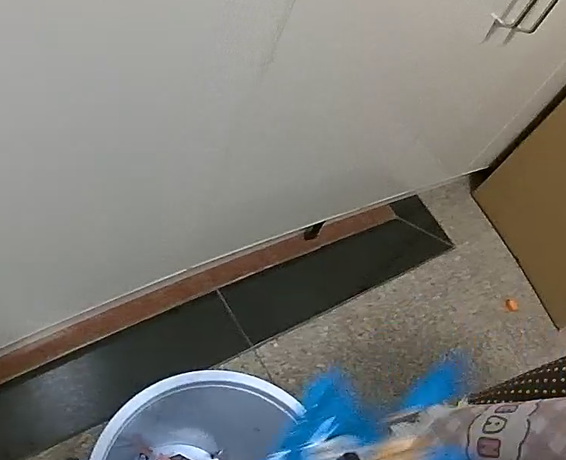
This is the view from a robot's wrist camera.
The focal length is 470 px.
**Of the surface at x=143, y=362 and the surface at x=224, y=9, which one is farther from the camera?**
surface at x=143, y=362

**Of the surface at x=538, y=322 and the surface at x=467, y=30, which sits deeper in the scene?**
surface at x=538, y=322

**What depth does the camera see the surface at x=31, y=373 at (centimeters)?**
59.1

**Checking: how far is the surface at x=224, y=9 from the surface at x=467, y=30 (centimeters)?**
35.7

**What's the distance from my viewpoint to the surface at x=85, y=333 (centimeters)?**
64.1

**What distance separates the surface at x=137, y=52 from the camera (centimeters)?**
31.2

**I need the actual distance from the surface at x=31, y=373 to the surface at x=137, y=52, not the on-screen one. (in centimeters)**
50.8

